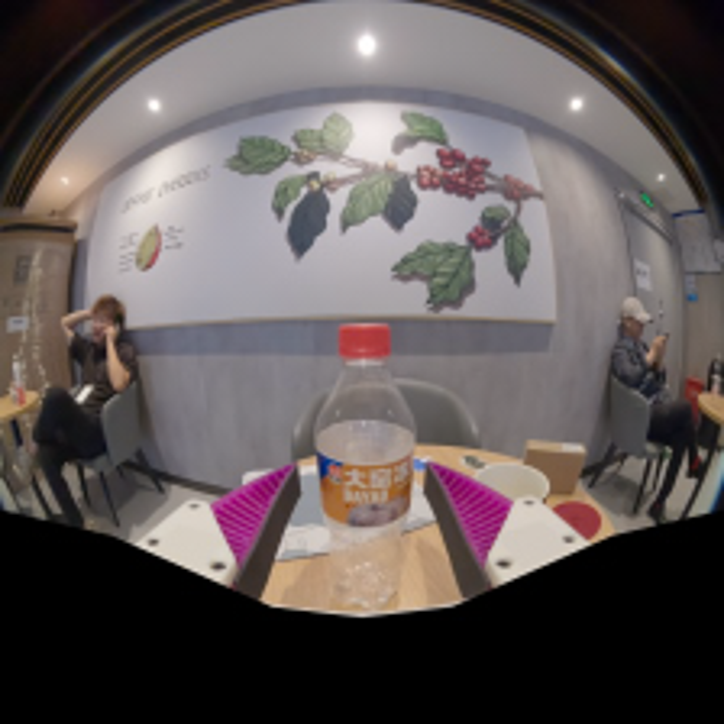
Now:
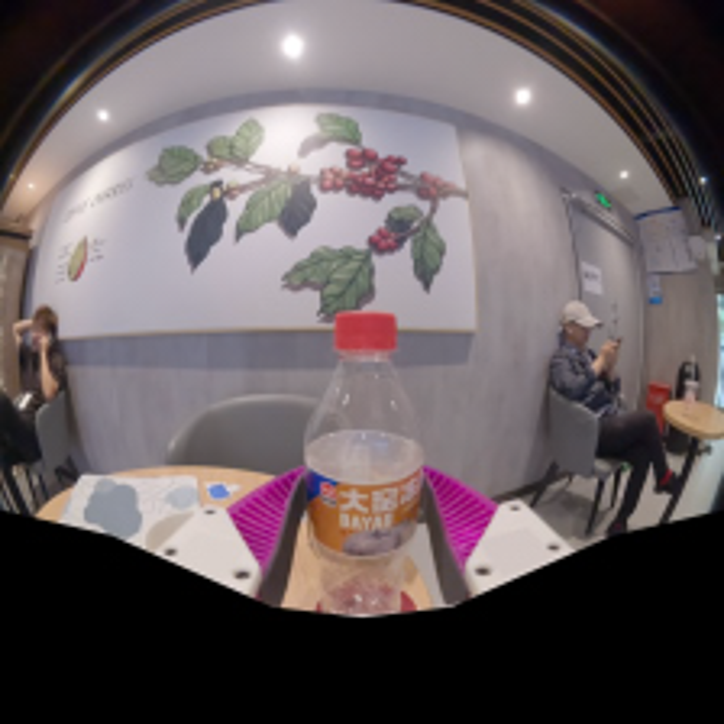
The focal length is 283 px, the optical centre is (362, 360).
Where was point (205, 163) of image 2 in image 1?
[295, 154]
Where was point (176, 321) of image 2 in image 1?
[281, 309]
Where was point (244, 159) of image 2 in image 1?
[337, 153]
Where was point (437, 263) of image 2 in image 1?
[525, 260]
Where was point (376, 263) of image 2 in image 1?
[475, 258]
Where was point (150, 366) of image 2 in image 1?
[248, 353]
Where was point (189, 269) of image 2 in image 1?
[293, 258]
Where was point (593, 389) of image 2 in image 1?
[646, 378]
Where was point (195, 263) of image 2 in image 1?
[300, 252]
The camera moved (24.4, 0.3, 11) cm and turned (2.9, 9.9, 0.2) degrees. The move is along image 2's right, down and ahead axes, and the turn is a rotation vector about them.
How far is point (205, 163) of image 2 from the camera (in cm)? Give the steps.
In image 1: (295, 154)
Lens distortion: too large to triangulate
Estimated depth ≈ 94.1 cm
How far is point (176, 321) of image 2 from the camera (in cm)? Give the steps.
In image 1: (281, 309)
Lens distortion: too large to triangulate
Estimated depth ≈ 102.2 cm
